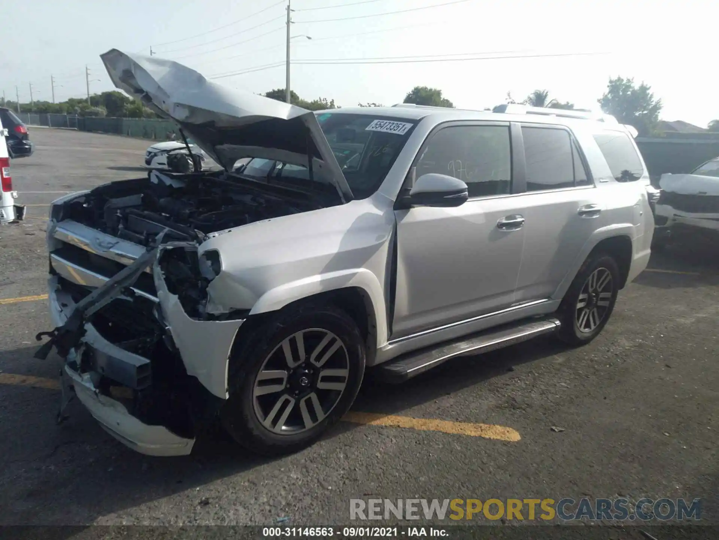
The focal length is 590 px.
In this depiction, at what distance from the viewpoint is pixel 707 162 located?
1047cm

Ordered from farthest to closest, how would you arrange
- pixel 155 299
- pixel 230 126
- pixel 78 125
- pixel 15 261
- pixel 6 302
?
pixel 78 125, pixel 15 261, pixel 6 302, pixel 230 126, pixel 155 299

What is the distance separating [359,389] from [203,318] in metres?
1.70

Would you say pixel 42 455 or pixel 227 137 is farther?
pixel 227 137

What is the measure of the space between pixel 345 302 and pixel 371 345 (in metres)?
0.32

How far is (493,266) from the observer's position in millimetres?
4176

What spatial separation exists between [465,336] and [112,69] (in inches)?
117

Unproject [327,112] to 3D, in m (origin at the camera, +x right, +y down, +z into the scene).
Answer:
(-0.25, -1.25, 4.66)

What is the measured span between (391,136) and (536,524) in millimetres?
2457

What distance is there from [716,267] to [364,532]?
8669 millimetres

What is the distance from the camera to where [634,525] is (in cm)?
302

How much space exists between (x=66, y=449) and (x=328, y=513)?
4.98ft

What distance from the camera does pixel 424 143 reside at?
3.82 meters

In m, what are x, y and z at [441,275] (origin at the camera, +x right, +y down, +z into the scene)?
(0.53, 0.04, 3.83)

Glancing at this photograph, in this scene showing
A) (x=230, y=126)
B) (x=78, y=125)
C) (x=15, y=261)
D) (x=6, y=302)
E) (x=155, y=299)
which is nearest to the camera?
(x=155, y=299)

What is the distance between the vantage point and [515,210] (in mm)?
4262

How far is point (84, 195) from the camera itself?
4180mm

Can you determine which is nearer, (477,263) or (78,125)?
(477,263)

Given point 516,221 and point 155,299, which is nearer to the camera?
point 155,299

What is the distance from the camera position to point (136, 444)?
2.80 meters

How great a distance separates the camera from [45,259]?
7.00 metres

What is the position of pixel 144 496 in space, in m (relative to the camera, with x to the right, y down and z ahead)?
(-1.06, 1.12, 2.92)

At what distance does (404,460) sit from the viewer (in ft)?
11.1
